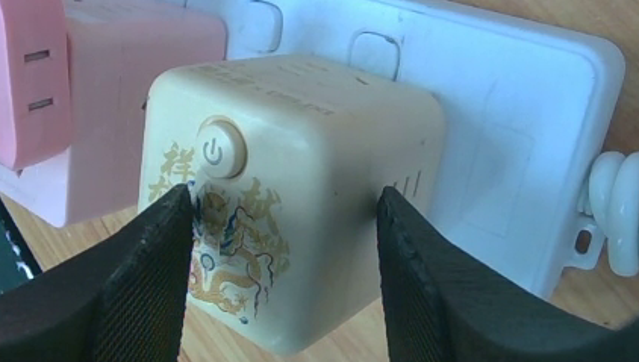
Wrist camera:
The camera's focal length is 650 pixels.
How much further from the camera does the power strip near [497, 79] appear to be than the cream plug near [291, 194] (centimeters)? Digits only.
3.0
How much further from the camera does pixel [364, 21] appear to be than pixel [268, 135] (centimeters)? Digits only.
4.7
How much further from the camera does pixel [199, 318] appear to be than pixel [194, 62] (centimeters)? Digits only.
9.8
From where this photo was taken, how far away is pixel [526, 117] (centimeters)? Digits only.
16.0
What's the distance from my viewpoint to pixel [570, 355] (centimeters)? Digits only.
4.4
Find the distance between pixel [589, 102] and the camera. [centimeters] Digits only.
15.1
